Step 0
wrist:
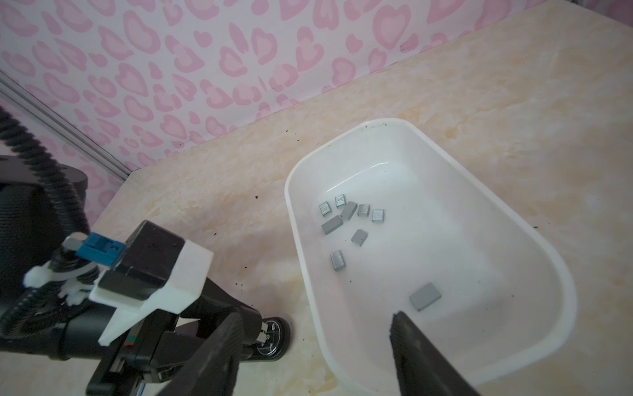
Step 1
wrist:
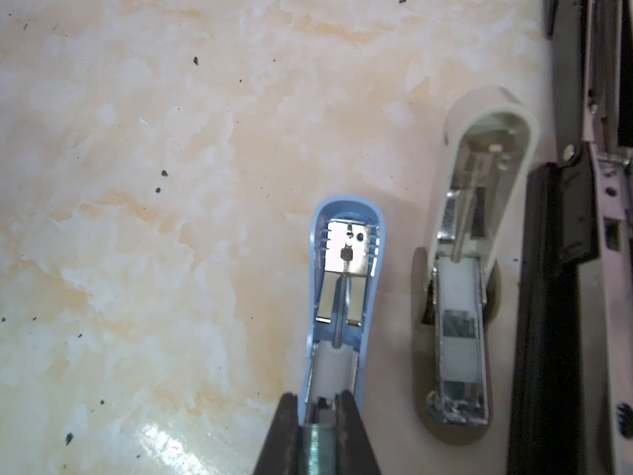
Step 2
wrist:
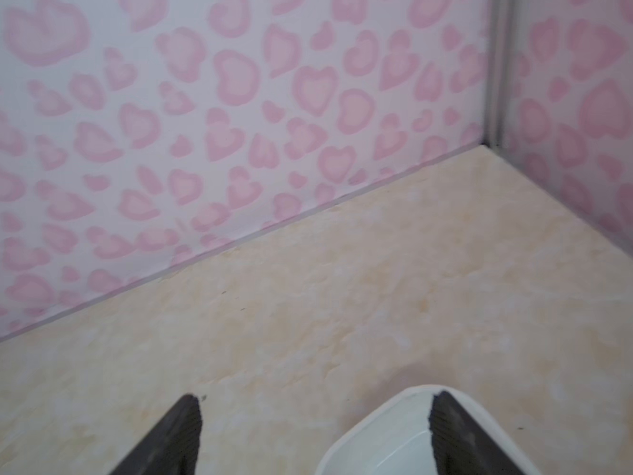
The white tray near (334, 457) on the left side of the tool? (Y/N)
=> N
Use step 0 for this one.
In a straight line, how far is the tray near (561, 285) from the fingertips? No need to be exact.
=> 15 centimeters
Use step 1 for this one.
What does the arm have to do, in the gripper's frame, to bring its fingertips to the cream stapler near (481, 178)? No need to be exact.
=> right: 5 centimeters, then up: 5 centimeters, then forward: 4 centimeters
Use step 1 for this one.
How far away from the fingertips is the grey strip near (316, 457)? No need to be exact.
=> 2 centimeters
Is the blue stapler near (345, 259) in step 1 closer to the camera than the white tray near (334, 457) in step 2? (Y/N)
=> Y
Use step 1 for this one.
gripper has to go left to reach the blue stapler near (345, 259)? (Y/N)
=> N
